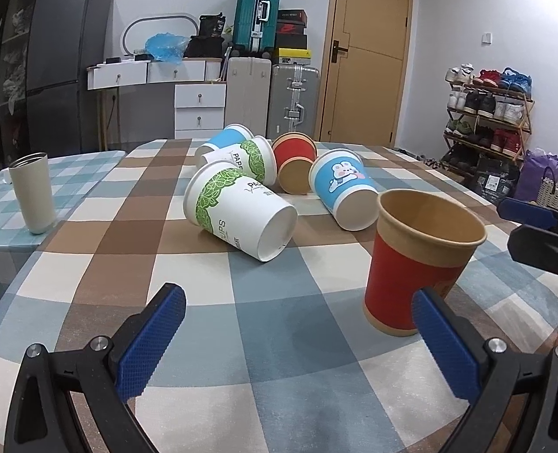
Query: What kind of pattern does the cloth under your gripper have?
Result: It has a checked pattern of large blocks in brown, white and blue-grey tones.
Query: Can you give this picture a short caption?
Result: Paper cups on a checked tablecloth
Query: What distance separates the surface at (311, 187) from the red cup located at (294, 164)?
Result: 3.8 cm
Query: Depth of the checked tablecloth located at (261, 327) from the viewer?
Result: 17.6 cm
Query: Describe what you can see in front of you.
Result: I see several paper cups, some upright and some lying on their sides, on a checked tablecloth in a room with suitcases, a wooden door and a rack of shoes.
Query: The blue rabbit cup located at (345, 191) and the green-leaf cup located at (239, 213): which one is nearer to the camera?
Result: The green-leaf cup
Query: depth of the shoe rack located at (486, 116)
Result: 133.3 cm
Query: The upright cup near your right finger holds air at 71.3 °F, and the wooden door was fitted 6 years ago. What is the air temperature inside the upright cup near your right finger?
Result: The air inside that cup is at 71.3 °F.
